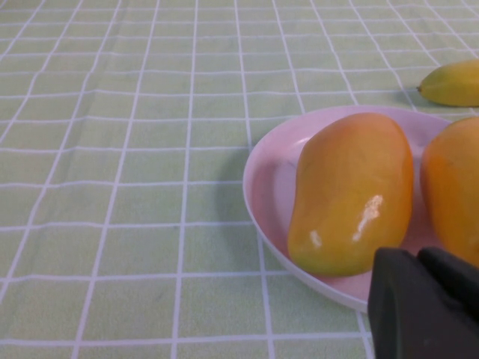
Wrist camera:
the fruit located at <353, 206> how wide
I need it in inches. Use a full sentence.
In reality, the fruit located at <353, 206> is 2.4 inches wide.
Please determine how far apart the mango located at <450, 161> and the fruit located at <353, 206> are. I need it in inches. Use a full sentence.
Going straight from the mango located at <450, 161> to the fruit located at <353, 206> covers 3.0 inches.
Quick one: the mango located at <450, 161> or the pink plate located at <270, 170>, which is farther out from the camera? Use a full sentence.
Seen from the camera, of the pink plate located at <270, 170> and the mango located at <450, 161> the further one is the pink plate.
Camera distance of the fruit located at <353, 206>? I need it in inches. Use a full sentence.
The estimated depth of the fruit located at <353, 206> from the camera is 9.0 inches.
